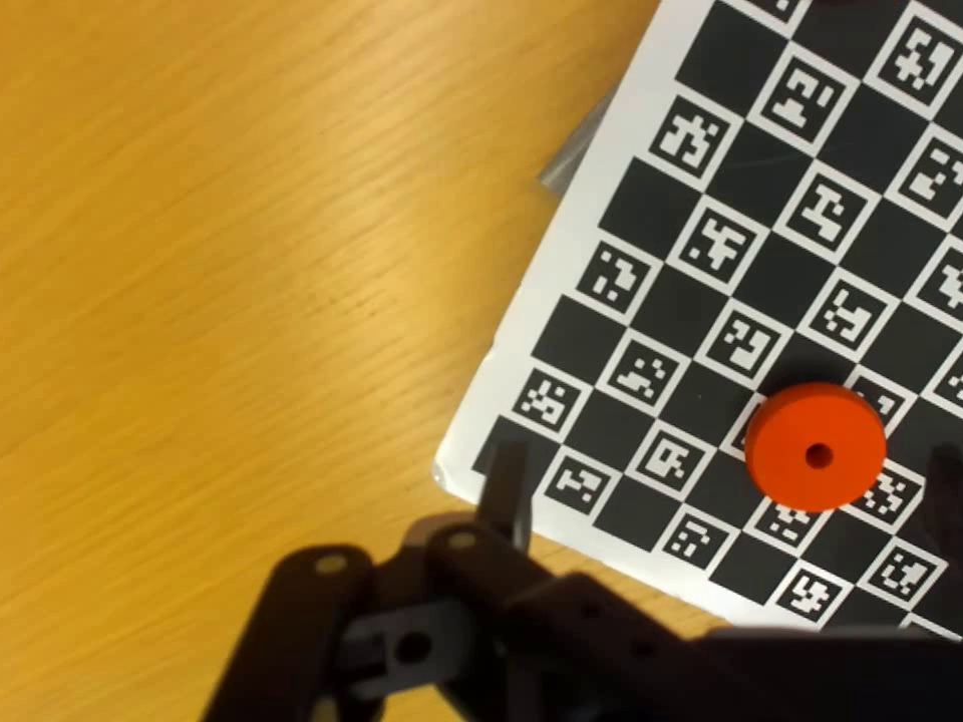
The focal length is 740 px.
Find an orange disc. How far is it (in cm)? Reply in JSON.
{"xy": [814, 439], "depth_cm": 19.8}
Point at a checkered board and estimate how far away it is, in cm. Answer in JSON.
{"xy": [894, 176], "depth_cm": 18.3}
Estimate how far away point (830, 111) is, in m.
0.179
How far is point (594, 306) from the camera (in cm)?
19.9
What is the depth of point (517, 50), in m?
0.199
